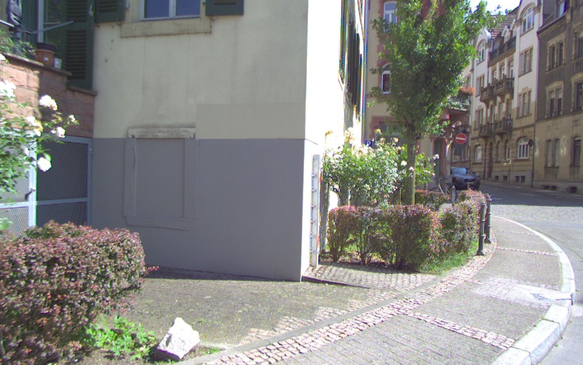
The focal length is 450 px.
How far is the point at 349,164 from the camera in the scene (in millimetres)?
7150

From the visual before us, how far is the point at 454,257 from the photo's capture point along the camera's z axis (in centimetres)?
700

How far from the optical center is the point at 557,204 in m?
21.2

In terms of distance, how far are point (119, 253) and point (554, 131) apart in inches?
1377

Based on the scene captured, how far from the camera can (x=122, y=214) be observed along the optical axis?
19.8 ft

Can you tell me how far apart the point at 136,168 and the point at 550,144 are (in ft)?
116

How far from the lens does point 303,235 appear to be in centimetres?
555

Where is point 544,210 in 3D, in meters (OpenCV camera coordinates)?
(10.13, 1.07, 18.65)

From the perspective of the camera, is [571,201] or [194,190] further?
[571,201]

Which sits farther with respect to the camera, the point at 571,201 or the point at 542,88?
the point at 542,88

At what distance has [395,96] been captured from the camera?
11.4 m

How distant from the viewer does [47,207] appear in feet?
19.7

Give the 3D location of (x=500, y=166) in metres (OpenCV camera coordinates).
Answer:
(19.25, -1.40, 42.68)

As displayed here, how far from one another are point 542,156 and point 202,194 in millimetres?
35509

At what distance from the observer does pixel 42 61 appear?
5208 mm

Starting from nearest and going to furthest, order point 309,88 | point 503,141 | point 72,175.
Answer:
1. point 309,88
2. point 72,175
3. point 503,141

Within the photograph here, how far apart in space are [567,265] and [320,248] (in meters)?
3.93

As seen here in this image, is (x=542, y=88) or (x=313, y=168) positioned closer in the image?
(x=313, y=168)

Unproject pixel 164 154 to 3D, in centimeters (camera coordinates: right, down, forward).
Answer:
(-171, -36, 590)

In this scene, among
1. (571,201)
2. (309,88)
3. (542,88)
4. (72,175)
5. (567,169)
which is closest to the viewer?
(309,88)

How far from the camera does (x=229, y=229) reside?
5746 millimetres

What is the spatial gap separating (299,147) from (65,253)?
353 centimetres

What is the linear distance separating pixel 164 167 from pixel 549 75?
3595cm
